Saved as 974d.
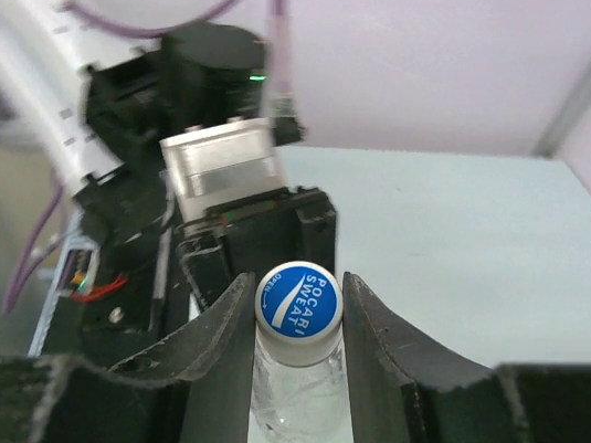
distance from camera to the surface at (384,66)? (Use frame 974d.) It's roughly 73.5 cm from the lens.
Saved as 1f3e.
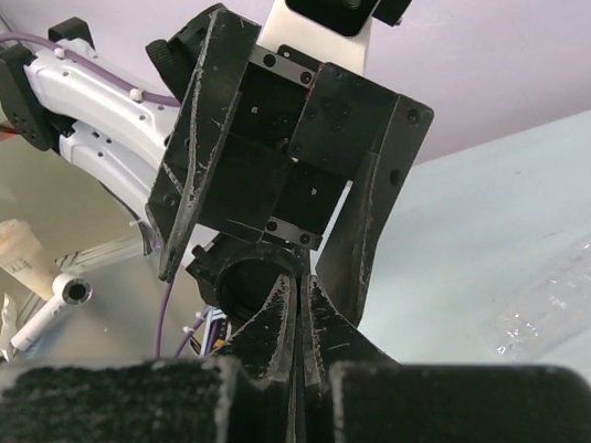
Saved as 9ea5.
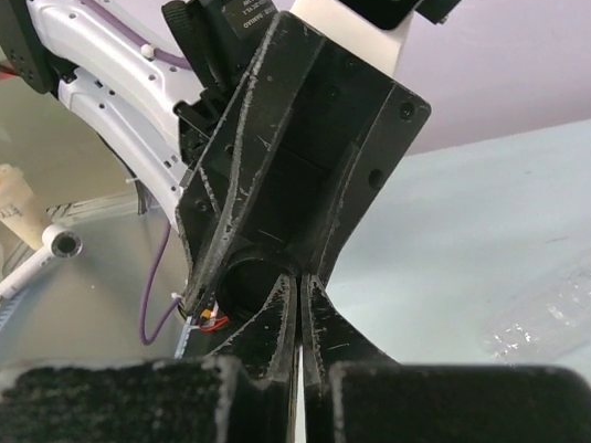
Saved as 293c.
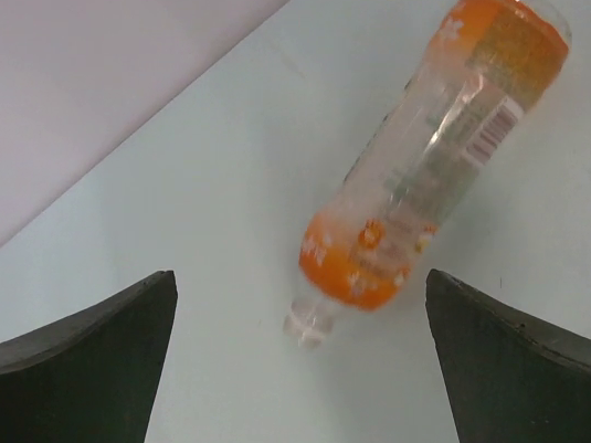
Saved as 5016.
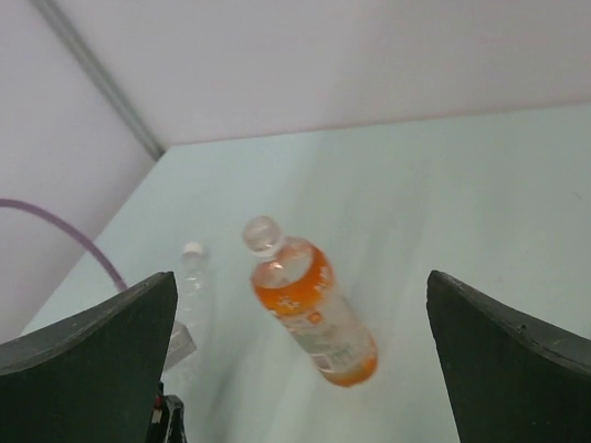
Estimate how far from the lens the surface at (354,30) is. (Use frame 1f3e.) The surface at (354,30) sits about 21.8 cm away.
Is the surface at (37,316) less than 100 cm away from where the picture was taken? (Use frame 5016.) yes
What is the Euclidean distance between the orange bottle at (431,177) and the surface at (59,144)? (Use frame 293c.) I get 38.2 cm.
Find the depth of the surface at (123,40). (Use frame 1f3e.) I'd say 69.7 cm.
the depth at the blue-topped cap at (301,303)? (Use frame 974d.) I'd say 13.0 cm.
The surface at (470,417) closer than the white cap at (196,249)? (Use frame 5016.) yes
